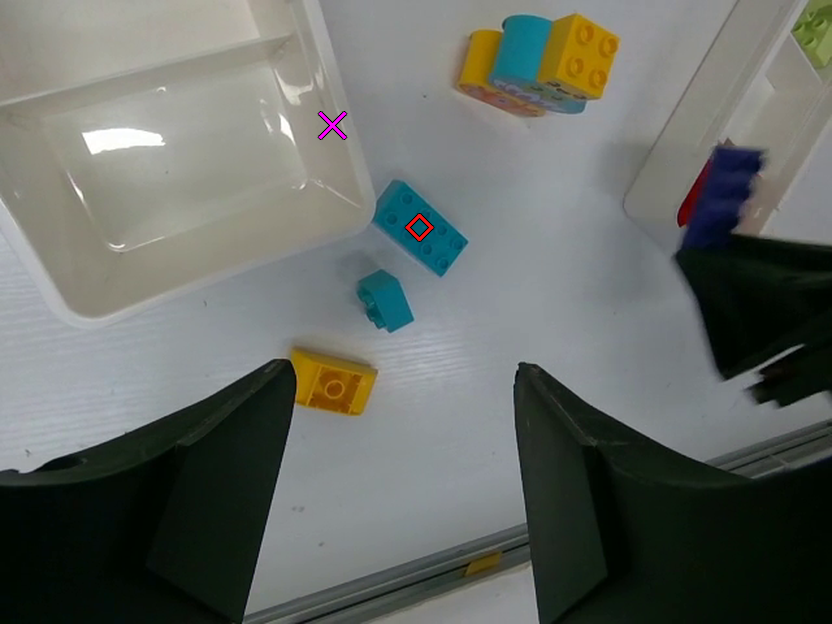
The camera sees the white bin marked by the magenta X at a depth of 9 in.
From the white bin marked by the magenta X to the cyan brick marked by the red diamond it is 4 in.
